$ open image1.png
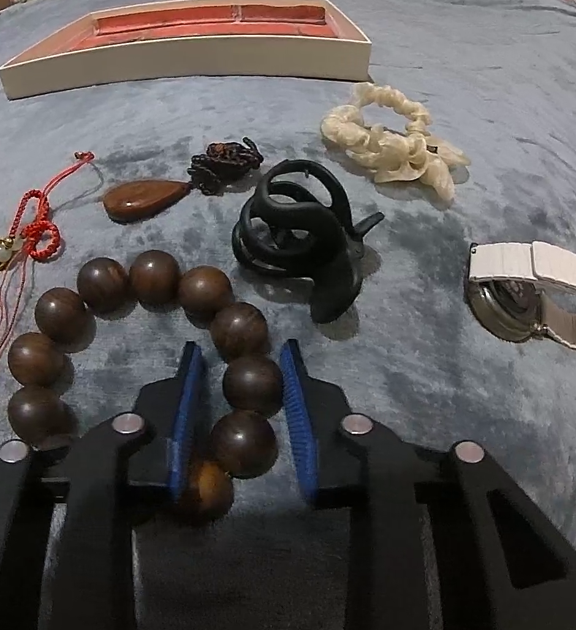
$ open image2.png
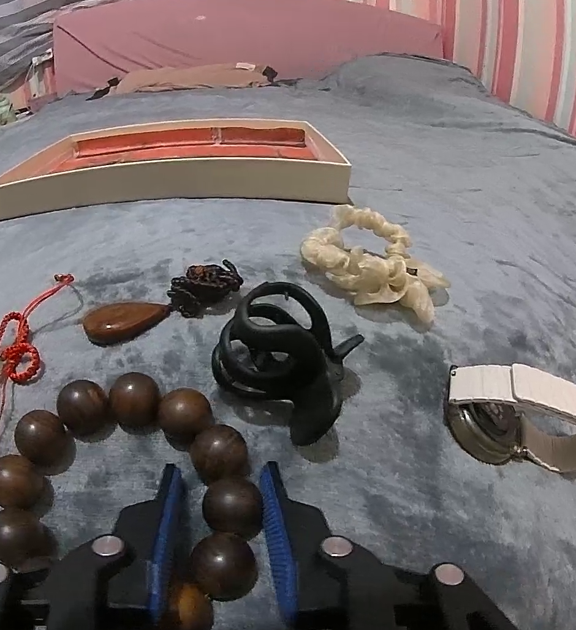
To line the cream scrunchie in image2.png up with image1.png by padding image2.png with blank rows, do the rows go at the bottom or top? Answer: bottom
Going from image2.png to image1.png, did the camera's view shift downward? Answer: yes
